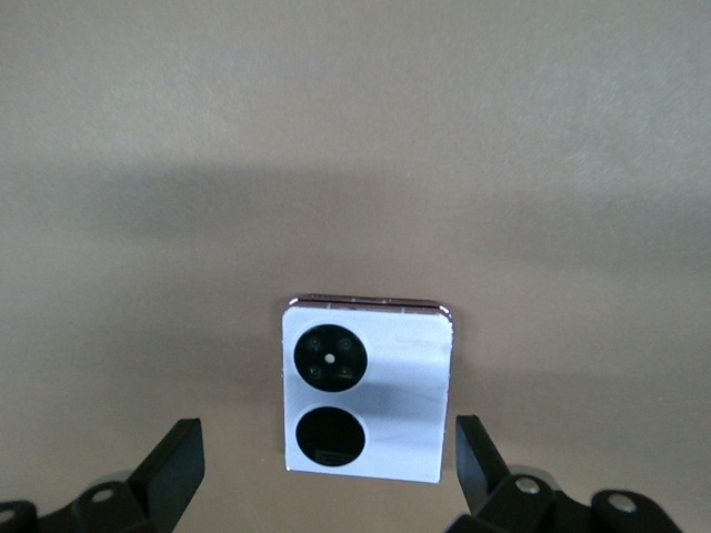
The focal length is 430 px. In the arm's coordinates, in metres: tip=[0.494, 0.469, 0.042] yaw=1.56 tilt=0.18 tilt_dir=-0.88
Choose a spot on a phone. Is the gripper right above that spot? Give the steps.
Phone: at (367, 360)
Going straight down, the gripper lands at: (340, 393)
Error right in the picture ≈ 0.012 m
Error up in the picture ≈ 0.016 m
Picture right, in the arm's axes = (cos(yaw), sin(yaw)) = (cos(1.56), sin(1.56)) = (0.011, 1.000)
Picture up, in the arm's axes = (-sin(yaw), cos(yaw)) = (-1.000, 0.011)
Move = error right × picture right + error up × picture up = 0.012 × (0.011, 1.000) + 0.016 × (-1.000, 0.011) = (-0.016, 0.012) m
Target = tip + move = (0.494, 0.469) + (-0.016, 0.012) = (0.478, 0.481) m
Length of the move = √((-0.016)² + 0.012²) = 0.02000 m
Lined up (within 0.02 m)? 0.02000 ≥ 0.02, so no
